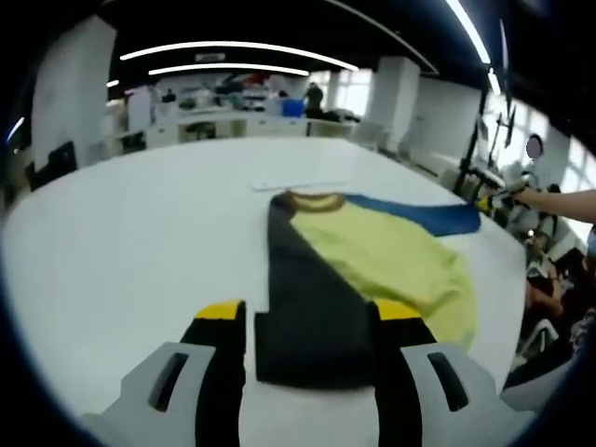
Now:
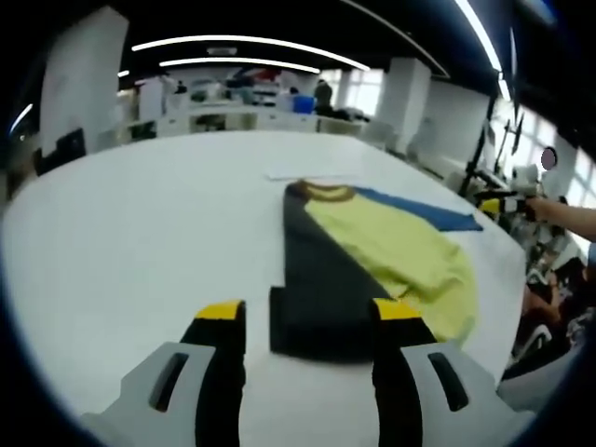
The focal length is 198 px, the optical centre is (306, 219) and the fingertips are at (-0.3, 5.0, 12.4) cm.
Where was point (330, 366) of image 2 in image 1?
[317, 394]
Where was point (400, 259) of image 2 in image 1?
[393, 272]
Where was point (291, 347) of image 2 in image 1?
[277, 376]
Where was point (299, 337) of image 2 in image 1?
[284, 366]
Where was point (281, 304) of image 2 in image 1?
[265, 330]
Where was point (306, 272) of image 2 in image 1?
[291, 294]
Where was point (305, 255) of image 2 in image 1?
[290, 276]
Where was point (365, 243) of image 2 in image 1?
[355, 257]
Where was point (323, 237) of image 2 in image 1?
[309, 254]
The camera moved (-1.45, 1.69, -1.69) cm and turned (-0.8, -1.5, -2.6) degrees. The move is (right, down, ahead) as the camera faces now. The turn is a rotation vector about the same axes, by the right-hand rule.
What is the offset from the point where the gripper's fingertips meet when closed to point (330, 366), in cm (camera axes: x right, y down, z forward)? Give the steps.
In image 1: (317, 394)
Lens distortion: too large to triangulate
Estimated depth ≈ 14.3 cm
Right of the camera ≈ 2.2 cm
Down from the camera ≈ 13.5 cm
Offset = (right, down, depth) − fingertips = (2.2, 13.5, 14.3) − (-0.3, 5.0, 12.4) = (2.5, 8.5, 1.9) cm
Between the fingers? no
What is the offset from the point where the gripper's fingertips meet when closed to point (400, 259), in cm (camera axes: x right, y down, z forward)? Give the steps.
In image 1: (393, 272)
Lens distortion: too large to triangulate
Estimated depth ≈ 25.9 cm
Right of the camera ≈ 13.7 cm
Down from the camera ≈ 5.8 cm
Offset = (right, down, depth) − fingertips = (13.7, 5.8, 25.9) − (-0.3, 5.0, 12.4) = (14.0, 0.8, 13.5) cm
Between the fingers? no
